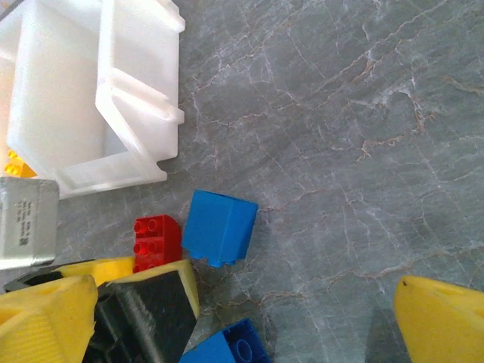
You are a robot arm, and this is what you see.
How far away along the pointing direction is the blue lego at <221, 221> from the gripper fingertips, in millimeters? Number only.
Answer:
81
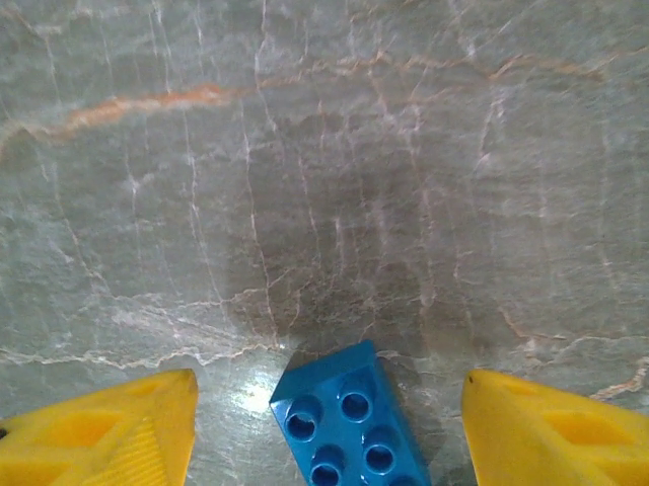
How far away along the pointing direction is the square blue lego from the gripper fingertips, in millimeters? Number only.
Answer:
10
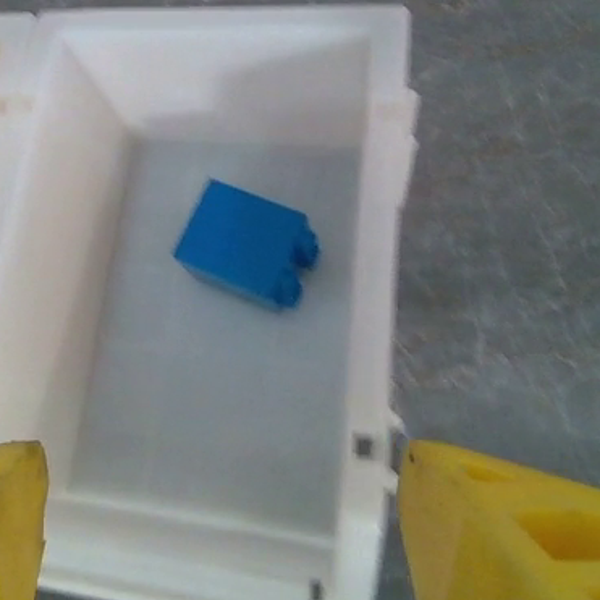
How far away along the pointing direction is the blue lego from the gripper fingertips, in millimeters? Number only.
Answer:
125
